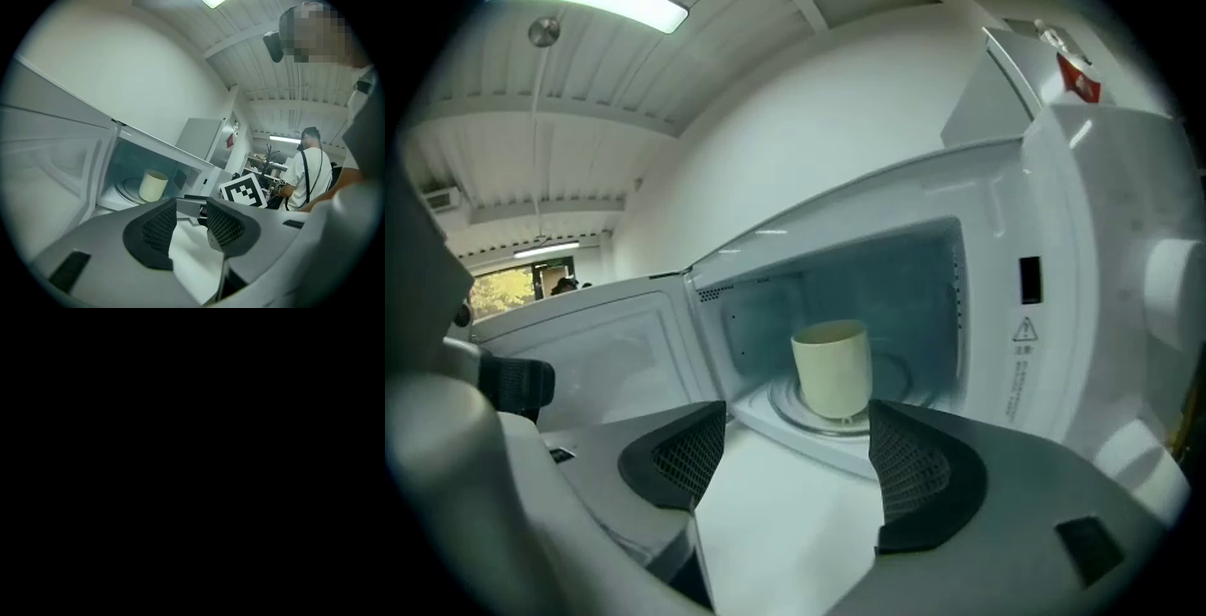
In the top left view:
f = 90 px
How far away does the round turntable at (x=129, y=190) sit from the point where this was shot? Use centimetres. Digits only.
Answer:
28.0
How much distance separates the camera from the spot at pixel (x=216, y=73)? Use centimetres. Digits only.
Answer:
146.6
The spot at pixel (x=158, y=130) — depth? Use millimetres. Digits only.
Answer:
1093
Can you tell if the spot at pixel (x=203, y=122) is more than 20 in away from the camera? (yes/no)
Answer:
Yes
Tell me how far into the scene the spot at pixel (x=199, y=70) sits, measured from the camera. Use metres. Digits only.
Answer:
1.224
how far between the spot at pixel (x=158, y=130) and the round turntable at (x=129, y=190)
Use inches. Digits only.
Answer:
37.3
